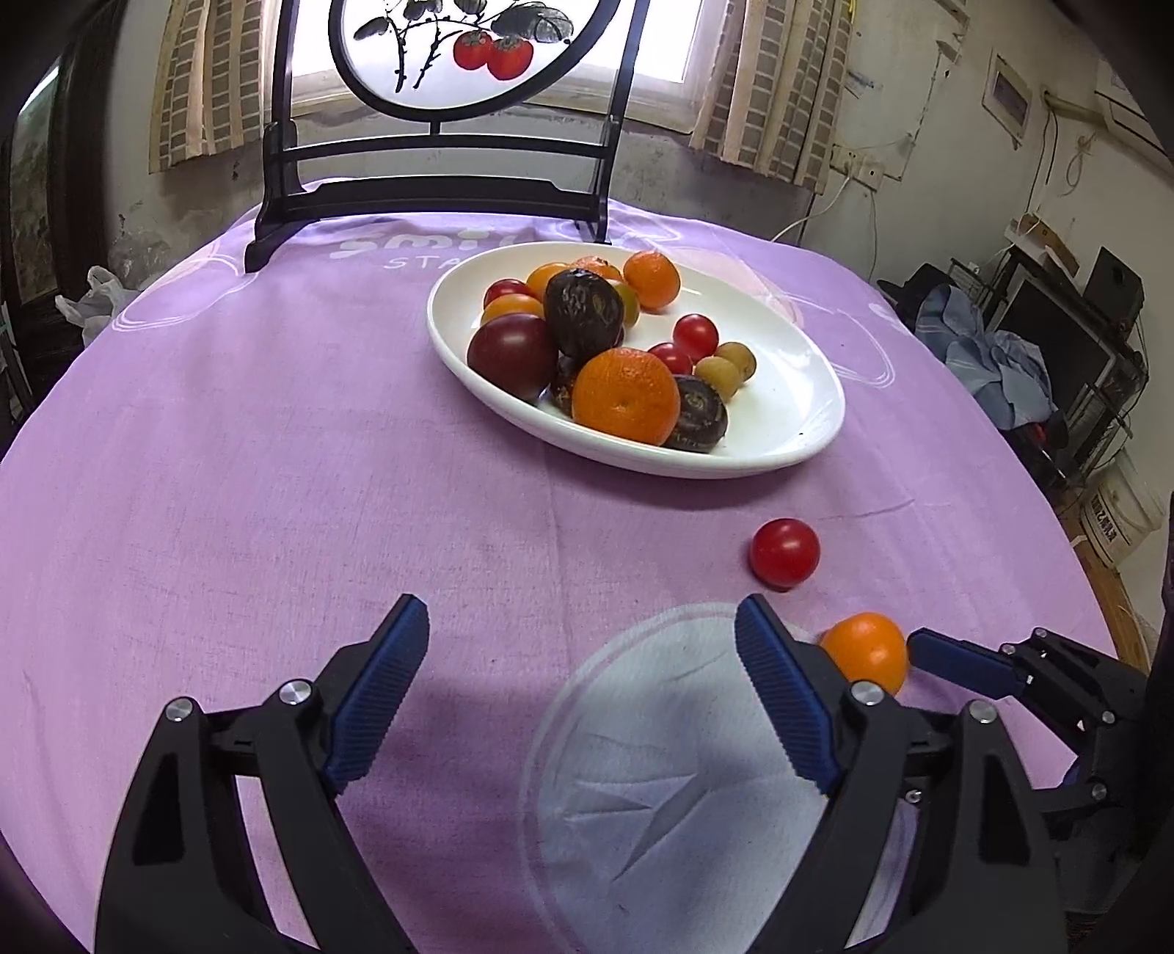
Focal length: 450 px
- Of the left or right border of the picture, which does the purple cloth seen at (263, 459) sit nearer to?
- Left
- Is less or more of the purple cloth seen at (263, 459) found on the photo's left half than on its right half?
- More
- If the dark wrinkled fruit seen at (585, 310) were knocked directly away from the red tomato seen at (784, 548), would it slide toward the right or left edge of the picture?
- Left
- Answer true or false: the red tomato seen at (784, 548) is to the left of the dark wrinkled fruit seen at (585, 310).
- False
